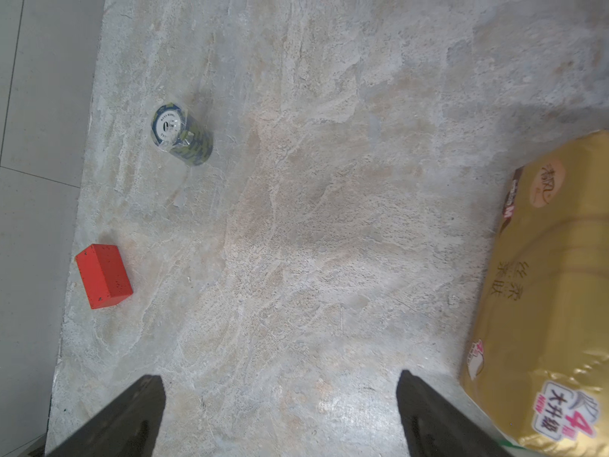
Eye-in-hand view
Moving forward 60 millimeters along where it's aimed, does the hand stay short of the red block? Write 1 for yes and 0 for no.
1

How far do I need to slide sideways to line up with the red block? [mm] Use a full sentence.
In the left-right direction, the red block is displaced from the claw by 175 millimeters left.

